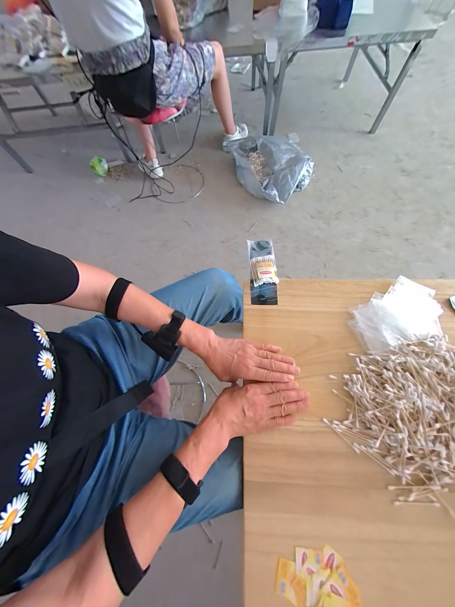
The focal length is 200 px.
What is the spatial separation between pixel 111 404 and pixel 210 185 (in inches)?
53.55

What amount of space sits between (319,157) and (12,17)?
191.9 centimetres

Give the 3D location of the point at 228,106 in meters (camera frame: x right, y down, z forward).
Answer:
(0.008, -1.157, 1.170)

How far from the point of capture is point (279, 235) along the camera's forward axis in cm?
113.5

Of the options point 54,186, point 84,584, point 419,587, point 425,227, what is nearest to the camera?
point 84,584

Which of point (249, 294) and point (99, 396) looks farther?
point (249, 294)

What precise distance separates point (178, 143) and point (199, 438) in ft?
5.44

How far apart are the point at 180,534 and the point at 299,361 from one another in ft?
2.65

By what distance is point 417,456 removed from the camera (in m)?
0.32

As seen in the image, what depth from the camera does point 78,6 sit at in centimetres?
61.6

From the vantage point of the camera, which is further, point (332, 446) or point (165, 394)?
point (165, 394)

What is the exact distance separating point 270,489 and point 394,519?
0.627 feet

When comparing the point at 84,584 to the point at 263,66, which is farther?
the point at 263,66

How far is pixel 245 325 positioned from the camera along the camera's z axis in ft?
1.44

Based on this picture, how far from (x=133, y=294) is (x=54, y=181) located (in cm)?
159.6

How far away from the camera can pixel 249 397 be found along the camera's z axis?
354mm

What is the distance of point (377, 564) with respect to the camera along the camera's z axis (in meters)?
0.29

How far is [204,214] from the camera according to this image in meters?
1.22

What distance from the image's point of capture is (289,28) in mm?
967

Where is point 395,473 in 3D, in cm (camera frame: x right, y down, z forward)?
(27.8, 28.1, 32.9)

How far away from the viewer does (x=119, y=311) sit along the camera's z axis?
33.6 centimetres

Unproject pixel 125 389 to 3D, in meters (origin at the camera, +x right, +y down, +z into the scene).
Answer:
(-0.183, 0.153, 0.357)

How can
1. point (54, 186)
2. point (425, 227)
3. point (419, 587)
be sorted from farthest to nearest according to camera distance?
point (54, 186), point (425, 227), point (419, 587)
